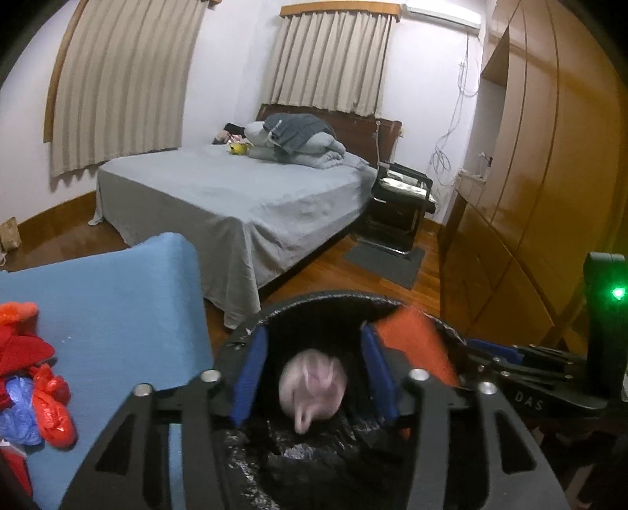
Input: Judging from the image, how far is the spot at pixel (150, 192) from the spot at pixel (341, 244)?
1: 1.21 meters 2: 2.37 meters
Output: 1
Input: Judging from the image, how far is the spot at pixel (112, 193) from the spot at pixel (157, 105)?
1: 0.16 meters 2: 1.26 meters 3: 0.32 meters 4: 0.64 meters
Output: 2
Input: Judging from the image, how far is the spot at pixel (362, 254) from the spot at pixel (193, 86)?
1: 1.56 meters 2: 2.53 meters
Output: 2
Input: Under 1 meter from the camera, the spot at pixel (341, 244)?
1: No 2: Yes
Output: 1
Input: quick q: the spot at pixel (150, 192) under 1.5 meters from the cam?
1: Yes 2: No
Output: 1
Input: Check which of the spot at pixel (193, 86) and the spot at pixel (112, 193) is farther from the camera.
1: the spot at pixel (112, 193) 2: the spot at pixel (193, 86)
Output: 2
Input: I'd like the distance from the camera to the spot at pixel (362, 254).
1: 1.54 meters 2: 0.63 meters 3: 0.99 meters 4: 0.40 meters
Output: 1
